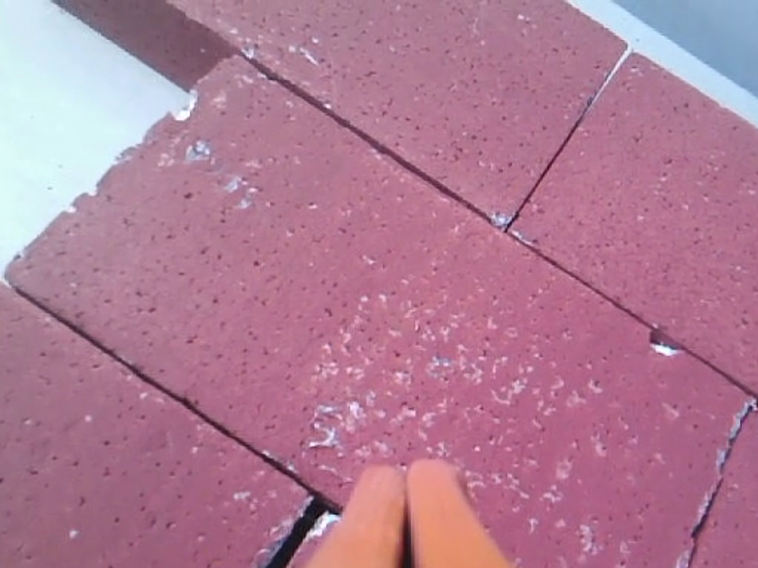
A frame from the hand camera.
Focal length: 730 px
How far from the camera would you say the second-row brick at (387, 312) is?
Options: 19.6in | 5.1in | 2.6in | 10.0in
10.0in
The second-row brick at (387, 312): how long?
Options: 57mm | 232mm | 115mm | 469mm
232mm
